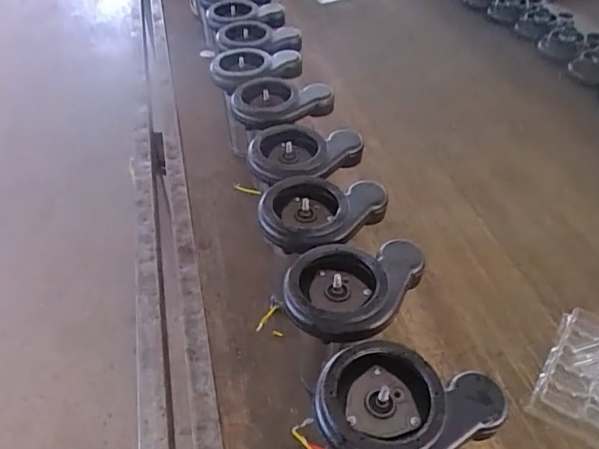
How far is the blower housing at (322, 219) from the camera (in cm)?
63.5
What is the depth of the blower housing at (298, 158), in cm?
72.5
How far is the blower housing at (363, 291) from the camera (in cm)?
54.5
